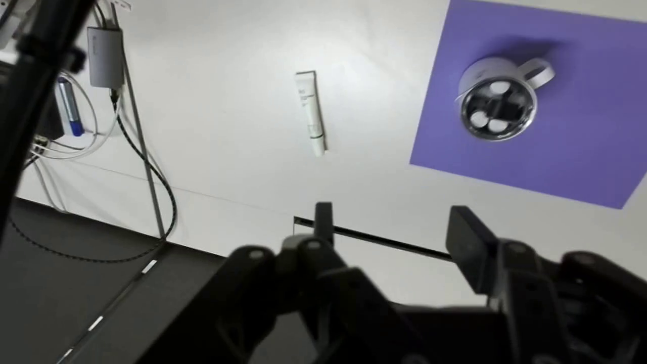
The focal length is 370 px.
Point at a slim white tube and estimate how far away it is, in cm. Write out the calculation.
Pixel: (311, 108)
Edges: (304, 71), (317, 156)
Span in pixels = √((317 - 304)² + (156 - 71)²) = 86 px
Actual span ≈ 14.5 cm
Distance = focal length × actual span / span in pixels = 370 × 14.5 / 86 = 62.4 cm
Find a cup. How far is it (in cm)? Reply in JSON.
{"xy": [477, 76], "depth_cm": 46.1}
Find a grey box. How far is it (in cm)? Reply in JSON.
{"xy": [105, 58], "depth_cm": 66.7}
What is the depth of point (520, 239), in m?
0.651
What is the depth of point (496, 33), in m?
0.497
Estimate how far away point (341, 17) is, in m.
0.542
